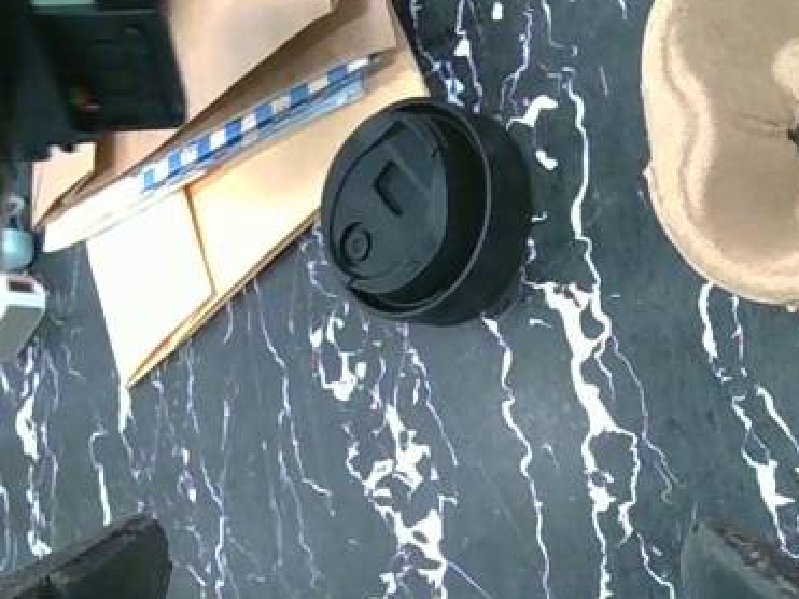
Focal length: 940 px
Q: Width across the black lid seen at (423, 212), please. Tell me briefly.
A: Roughly 0.086 m.
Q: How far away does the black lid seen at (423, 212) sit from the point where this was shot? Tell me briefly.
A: Close to 0.354 m.
